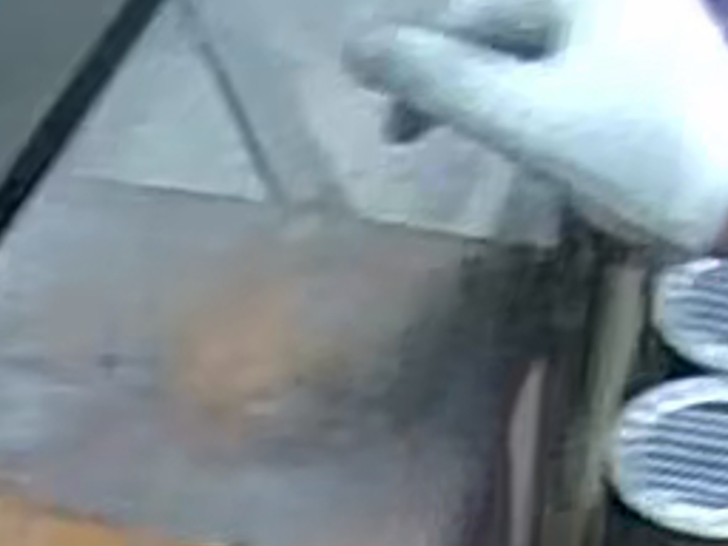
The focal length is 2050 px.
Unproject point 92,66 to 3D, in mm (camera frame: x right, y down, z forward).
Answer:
(-115, -88, 864)

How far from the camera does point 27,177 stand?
0.817m

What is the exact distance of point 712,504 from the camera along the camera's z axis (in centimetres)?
79.6

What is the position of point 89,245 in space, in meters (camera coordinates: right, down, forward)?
(-0.097, -0.010, 0.723)

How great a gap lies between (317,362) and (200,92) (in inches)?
9.59

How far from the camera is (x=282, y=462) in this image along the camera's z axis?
64.5 cm

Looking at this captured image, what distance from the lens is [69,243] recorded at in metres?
0.723

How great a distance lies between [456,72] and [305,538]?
5.91 inches

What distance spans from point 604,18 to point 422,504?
0.516 feet

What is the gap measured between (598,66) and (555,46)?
0.55 inches

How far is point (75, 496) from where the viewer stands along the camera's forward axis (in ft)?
2.096

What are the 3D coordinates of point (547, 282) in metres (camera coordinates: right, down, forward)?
(0.061, 0.003, 0.682)

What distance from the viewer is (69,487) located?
64.2 cm

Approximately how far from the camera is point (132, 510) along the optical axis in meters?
0.634

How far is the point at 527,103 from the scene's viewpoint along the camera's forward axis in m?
0.570

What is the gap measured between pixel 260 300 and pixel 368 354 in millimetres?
46

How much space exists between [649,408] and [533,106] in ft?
0.935

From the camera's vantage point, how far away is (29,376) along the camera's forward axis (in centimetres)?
68.0
